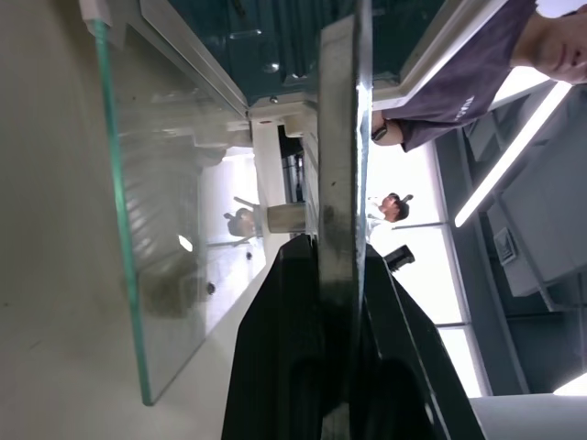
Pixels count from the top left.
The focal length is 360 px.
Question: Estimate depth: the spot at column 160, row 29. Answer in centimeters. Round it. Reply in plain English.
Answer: The spot at column 160, row 29 sits about 16 centimetres away.

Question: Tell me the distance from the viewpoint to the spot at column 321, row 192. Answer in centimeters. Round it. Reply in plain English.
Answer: Approximately 6 centimetres.

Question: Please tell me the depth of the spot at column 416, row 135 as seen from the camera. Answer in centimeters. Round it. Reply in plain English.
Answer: 115 centimetres, roughly.

